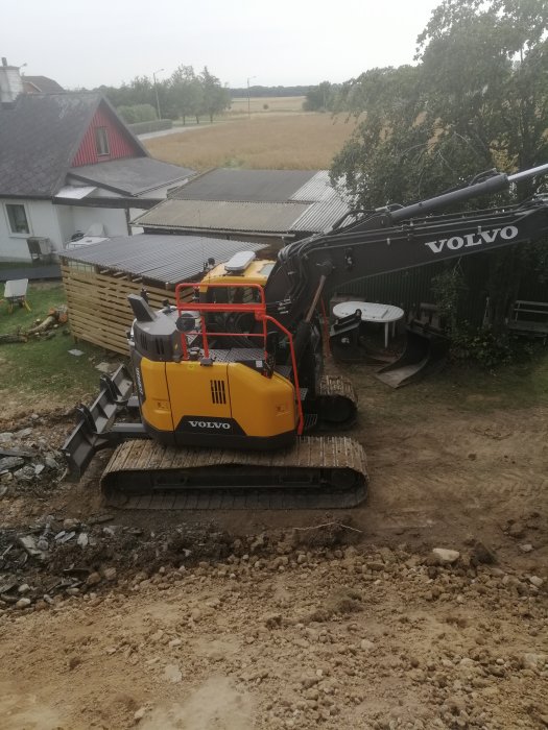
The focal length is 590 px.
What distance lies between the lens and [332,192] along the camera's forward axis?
18.3 meters

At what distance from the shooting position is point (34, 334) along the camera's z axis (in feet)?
48.8

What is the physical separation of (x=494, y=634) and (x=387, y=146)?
31.3ft

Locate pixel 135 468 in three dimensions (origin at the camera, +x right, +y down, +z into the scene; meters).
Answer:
(-1.90, 1.42, 8.09)

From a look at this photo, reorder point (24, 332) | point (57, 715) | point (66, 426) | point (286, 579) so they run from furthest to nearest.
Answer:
point (24, 332)
point (66, 426)
point (286, 579)
point (57, 715)

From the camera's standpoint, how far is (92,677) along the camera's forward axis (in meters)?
5.46

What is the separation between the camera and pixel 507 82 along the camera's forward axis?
35.7 ft

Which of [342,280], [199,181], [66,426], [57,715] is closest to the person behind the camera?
[57,715]

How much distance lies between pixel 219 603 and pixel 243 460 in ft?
6.73

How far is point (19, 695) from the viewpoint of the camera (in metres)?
5.34

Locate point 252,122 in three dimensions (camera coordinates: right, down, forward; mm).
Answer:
(-2637, -29199, 71125)

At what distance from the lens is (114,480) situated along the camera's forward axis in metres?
8.34

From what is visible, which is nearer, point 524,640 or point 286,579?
point 524,640

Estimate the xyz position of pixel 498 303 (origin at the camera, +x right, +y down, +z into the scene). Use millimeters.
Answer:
(4840, -1317, 12750)

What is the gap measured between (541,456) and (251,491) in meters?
4.50

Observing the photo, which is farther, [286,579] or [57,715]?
[286,579]

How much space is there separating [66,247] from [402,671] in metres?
19.1

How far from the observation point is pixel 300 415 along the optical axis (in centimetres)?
833

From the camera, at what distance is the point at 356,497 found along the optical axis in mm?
8172

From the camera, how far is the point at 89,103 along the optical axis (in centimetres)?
2445

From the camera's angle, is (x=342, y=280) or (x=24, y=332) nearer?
(x=342, y=280)

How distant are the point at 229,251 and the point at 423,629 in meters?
8.89

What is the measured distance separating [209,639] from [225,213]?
13.8 metres
